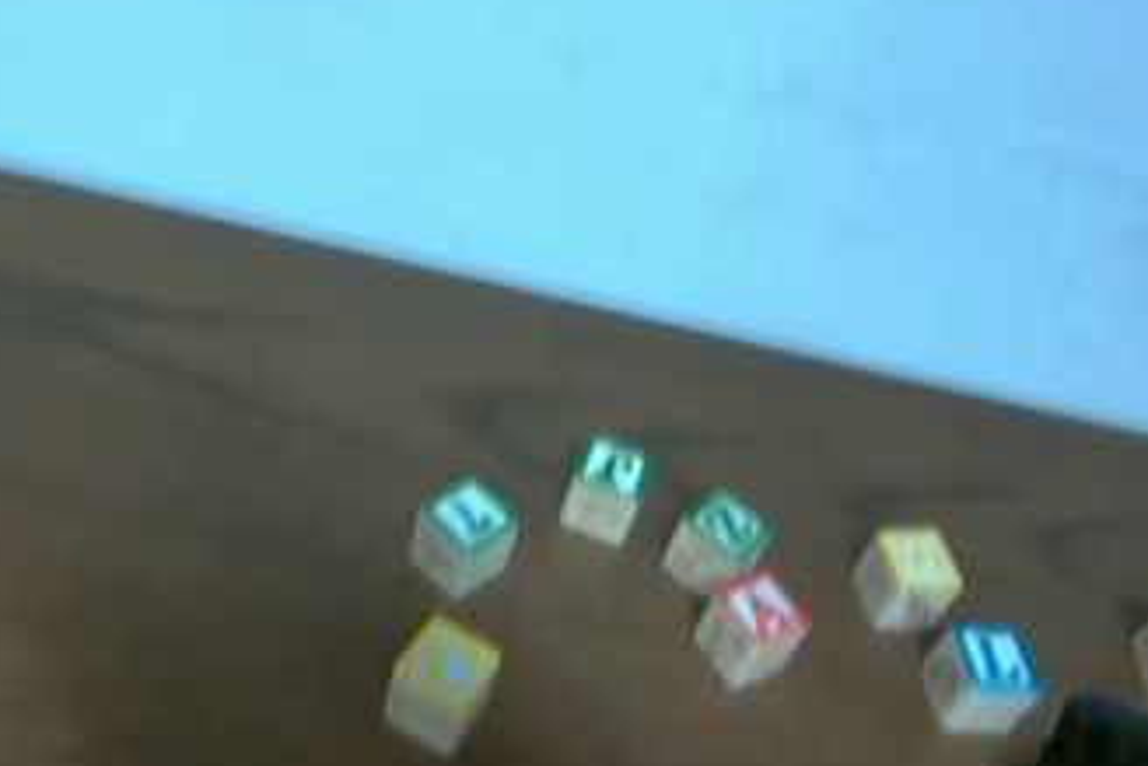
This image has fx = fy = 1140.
Input: Across, is the yellow-faced cube at (449, 666) bigger than 0.02 metres?
Output: Yes
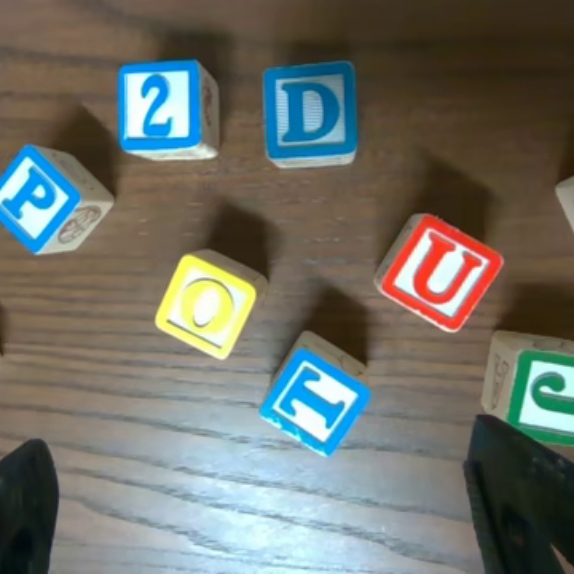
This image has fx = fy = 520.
Input: Across, is the red-framed cube at (437, 270) bigger than 0.02 metres?
Output: Yes
